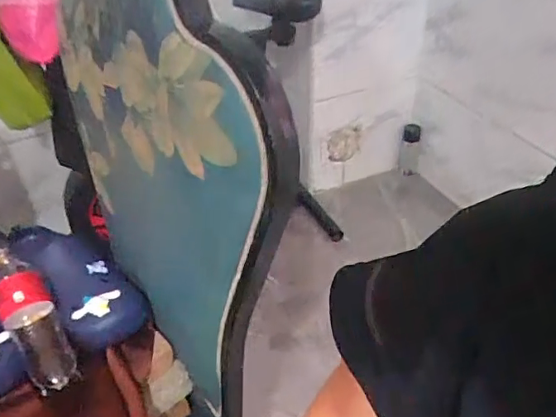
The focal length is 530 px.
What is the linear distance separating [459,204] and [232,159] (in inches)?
69.47

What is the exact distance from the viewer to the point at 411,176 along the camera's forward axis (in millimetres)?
2077

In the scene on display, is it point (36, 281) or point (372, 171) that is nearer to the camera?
point (36, 281)

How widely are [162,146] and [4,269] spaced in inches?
13.01

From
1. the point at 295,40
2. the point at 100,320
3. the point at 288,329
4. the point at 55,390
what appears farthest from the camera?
the point at 288,329

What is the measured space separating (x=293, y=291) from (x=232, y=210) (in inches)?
46.57

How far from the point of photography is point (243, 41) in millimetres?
1466

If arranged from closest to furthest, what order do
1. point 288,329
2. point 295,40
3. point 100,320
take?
point 100,320, point 295,40, point 288,329

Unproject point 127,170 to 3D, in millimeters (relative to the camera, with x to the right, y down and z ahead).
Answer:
(-183, -47, 644)

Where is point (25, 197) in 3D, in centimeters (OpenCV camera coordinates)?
(-84.7, -3.7, 177.1)

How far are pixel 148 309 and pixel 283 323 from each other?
43.46 inches

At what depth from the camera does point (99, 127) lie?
667 millimetres

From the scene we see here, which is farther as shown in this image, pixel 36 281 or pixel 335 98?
pixel 335 98

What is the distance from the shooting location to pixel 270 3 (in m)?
1.362

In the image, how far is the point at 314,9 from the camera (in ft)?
4.788

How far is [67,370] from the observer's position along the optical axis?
63.6cm

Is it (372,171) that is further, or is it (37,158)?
(372,171)

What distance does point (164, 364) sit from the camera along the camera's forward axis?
0.764 metres

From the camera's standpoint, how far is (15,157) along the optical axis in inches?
65.06

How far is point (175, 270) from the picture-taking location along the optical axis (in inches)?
27.91

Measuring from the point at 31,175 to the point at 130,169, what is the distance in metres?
1.235

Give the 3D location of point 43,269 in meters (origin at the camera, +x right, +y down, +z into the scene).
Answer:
(-0.318, 0.082, 0.716)

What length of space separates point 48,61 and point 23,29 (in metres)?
0.068
